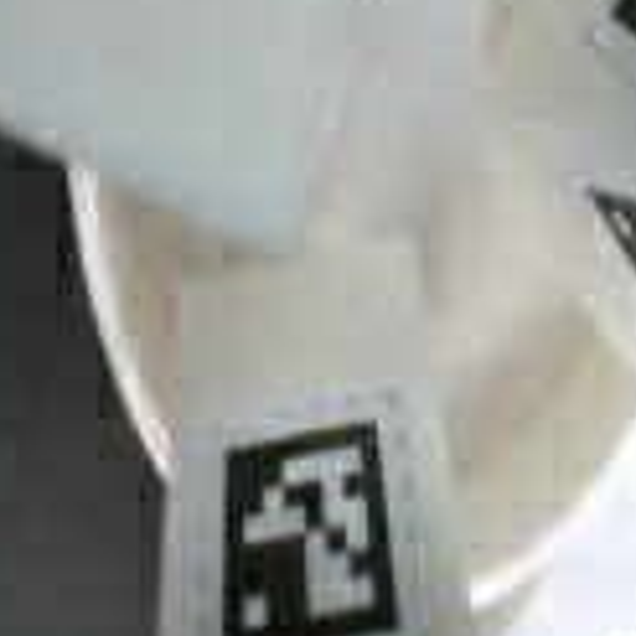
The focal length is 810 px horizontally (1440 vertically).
- distance between the surface at (12, 581) and the surface at (545, 333): 10.9 centimeters
- camera-to-surface at (633, 592) distance: 14.5 centimeters
- the surface at (2, 390) to the surface at (633, 592) straight line: 11.8 centimeters
- estimated 3D distance, the surface at (126, 230) to the surface at (49, 530): 4.3 centimeters
- the surface at (49, 530) depth value: 16.1 centimeters
- lens-to-surface at (545, 333) distance: 15.9 centimeters
- estimated depth of the surface at (126, 230): 14.2 centimeters
